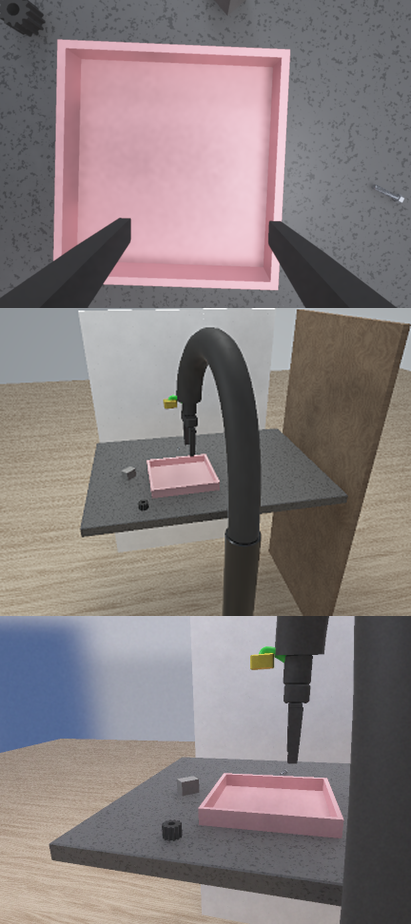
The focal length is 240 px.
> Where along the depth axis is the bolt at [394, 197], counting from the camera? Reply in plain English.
Along the camera's viewing axis, the bolt at [394, 197] is 22.9 centimetres out.
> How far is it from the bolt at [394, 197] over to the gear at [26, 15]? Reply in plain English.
The segment joining the bolt at [394, 197] and the gear at [26, 15] has a length of 37.5 centimetres.
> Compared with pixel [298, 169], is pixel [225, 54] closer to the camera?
yep
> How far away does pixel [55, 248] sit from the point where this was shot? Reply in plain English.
Measured from the camera, pixel [55, 248] is 20.6 centimetres away.
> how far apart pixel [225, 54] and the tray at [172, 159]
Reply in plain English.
Pixel [225, 54] and the tray at [172, 159] sit about 10.5 centimetres from each other.
